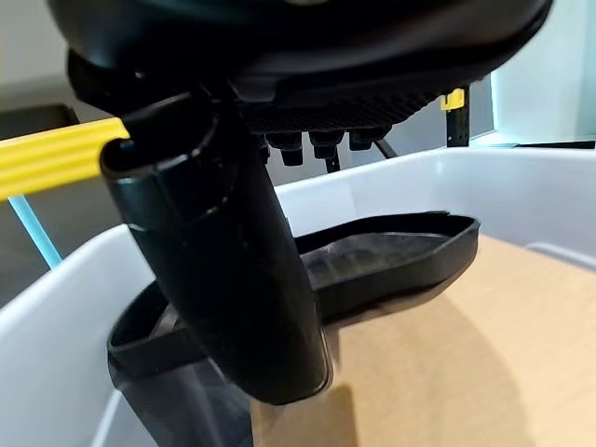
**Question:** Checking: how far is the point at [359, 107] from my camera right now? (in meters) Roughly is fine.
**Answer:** 0.07 meters

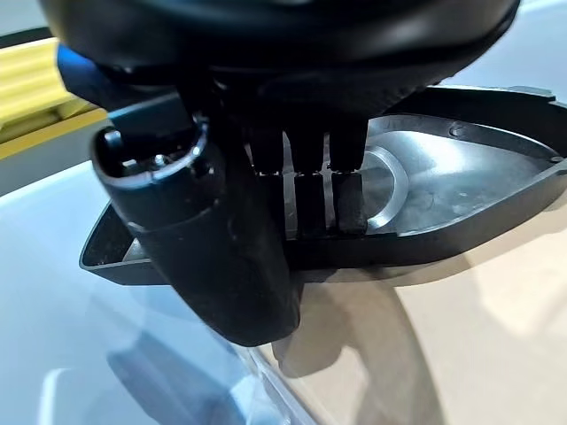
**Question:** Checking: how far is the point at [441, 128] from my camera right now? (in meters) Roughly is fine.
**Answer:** 0.18 meters

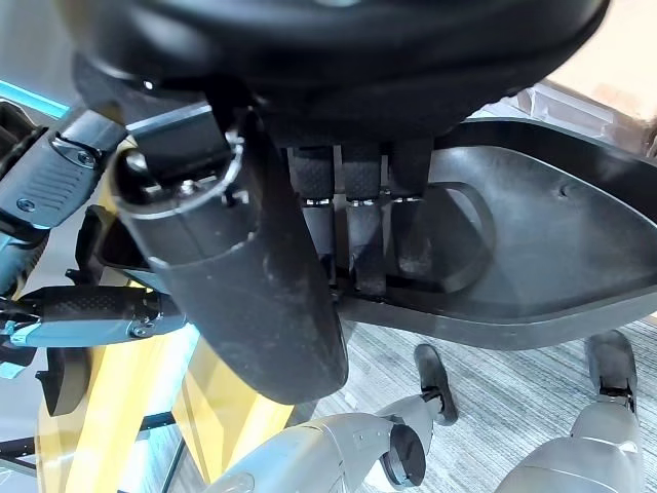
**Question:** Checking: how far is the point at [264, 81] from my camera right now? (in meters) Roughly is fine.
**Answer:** 0.05 meters

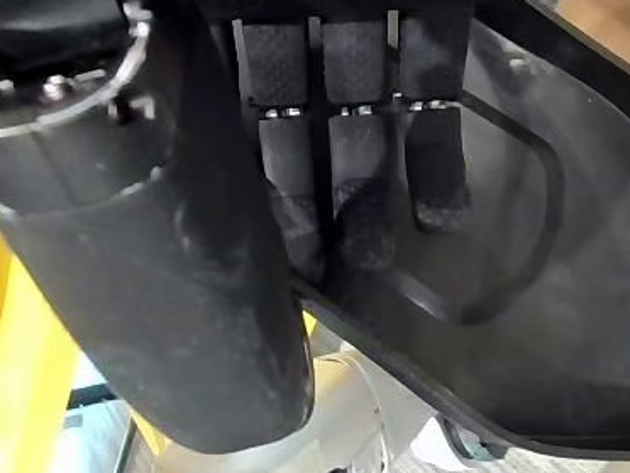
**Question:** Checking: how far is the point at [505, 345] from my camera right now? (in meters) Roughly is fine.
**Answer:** 0.14 meters

